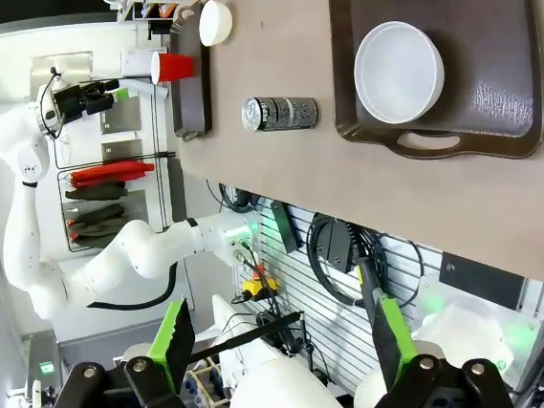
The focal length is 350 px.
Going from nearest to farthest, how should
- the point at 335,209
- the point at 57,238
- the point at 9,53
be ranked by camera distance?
the point at 335,209
the point at 9,53
the point at 57,238

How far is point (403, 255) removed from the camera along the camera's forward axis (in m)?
0.616

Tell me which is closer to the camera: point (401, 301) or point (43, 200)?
point (401, 301)

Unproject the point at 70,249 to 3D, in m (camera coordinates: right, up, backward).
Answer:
(-2.457, -0.543, -3.714)

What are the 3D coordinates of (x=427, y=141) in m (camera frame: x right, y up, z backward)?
(0.181, 0.073, -0.373)

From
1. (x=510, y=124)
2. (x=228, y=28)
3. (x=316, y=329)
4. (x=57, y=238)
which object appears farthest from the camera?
(x=57, y=238)

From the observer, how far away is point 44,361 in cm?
330.2

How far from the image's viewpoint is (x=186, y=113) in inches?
40.25

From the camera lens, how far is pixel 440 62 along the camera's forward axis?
0.302 m

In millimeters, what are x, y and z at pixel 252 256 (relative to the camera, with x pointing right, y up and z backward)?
(-58, -160, -1048)

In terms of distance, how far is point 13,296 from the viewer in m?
3.447

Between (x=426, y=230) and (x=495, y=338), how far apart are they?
0.234 meters

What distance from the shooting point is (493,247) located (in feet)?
1.064

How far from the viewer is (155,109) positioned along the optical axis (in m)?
3.894

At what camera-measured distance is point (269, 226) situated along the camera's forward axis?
3.382 feet

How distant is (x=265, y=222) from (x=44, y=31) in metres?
3.708

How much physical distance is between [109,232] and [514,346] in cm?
402.2

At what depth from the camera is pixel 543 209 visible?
0.268m

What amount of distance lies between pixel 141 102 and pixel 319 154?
12.461 feet

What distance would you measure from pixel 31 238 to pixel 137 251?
0.998 ft

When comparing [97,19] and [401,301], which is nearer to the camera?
[401,301]

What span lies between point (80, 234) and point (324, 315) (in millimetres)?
3593
